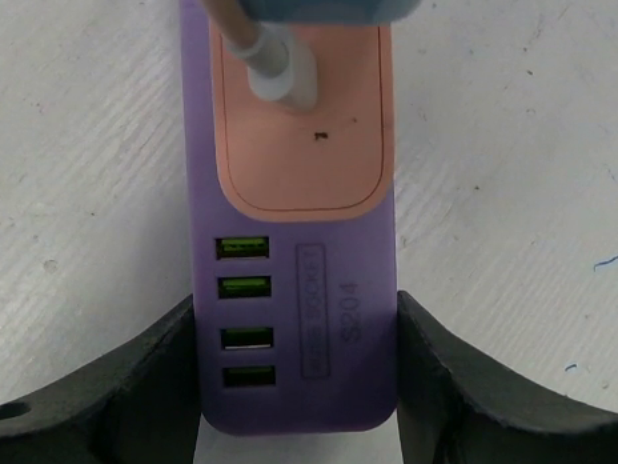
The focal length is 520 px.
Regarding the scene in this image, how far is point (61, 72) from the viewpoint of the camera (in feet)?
0.46

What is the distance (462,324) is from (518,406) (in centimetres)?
10.8

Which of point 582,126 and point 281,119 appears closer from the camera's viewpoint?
point 281,119

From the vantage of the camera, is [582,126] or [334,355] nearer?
[334,355]

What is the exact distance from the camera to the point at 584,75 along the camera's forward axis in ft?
0.60

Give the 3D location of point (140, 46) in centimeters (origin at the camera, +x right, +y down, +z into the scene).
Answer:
(-4.7, -5.2, 14.5)

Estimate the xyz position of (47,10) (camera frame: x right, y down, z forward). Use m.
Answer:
(-0.070, -0.059, 0.139)

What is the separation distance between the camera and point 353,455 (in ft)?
0.55

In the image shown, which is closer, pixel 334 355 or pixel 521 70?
pixel 334 355

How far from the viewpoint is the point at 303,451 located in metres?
0.16

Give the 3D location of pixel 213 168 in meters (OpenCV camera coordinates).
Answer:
(-0.022, -0.014, 0.119)

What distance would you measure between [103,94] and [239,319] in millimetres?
74

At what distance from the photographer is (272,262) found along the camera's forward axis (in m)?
0.12

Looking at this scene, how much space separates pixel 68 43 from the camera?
14.0cm

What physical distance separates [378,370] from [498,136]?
9.6cm

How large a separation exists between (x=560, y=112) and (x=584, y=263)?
5.6 cm

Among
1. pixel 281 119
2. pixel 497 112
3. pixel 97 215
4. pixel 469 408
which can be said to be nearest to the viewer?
pixel 469 408

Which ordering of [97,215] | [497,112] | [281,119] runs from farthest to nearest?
1. [497,112]
2. [97,215]
3. [281,119]

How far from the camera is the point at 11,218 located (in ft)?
0.46

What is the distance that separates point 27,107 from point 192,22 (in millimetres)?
56

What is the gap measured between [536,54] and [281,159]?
11.8 centimetres

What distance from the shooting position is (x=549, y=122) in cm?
17.9

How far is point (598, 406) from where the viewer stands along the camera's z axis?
0.628 feet
